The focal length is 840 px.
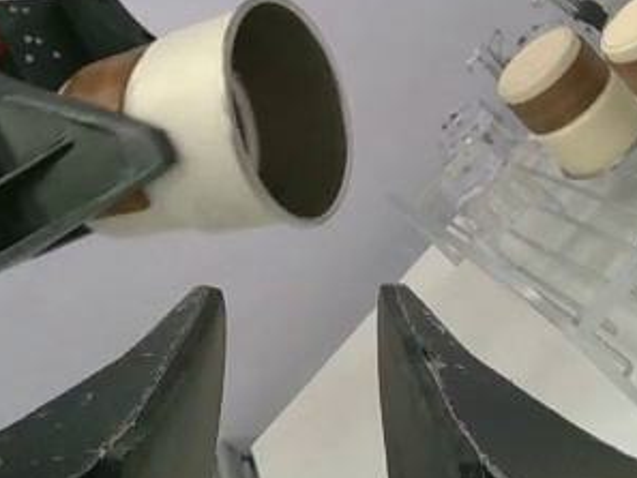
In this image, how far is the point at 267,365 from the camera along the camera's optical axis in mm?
872

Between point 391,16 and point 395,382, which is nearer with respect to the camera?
point 395,382

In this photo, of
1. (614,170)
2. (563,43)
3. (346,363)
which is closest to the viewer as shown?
(563,43)

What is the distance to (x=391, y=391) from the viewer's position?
126 mm

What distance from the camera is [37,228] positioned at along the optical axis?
29.4 cm

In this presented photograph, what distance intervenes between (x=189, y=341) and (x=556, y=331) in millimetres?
505

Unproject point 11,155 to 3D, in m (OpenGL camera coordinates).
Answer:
(-0.106, 0.029, -0.290)

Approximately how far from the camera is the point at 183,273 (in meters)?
0.83

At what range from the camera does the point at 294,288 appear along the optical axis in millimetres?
857

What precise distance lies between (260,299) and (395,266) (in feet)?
0.47

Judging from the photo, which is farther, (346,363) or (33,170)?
(346,363)

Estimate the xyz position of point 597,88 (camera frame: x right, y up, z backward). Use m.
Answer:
(0.184, 0.099, -0.549)

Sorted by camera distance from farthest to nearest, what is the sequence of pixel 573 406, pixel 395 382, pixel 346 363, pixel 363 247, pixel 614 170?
pixel 363 247 → pixel 346 363 → pixel 614 170 → pixel 573 406 → pixel 395 382

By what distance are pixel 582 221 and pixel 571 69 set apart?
127 mm

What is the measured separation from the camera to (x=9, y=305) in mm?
804

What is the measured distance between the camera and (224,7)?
778mm

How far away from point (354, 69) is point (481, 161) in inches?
11.05

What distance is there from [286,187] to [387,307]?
0.17 m

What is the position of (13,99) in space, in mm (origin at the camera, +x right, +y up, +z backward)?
(-102, 47, -279)

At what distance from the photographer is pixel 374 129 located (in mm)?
835

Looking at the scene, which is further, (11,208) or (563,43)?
(563,43)

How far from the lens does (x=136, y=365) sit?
0.342 ft

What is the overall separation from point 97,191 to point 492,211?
39.8cm
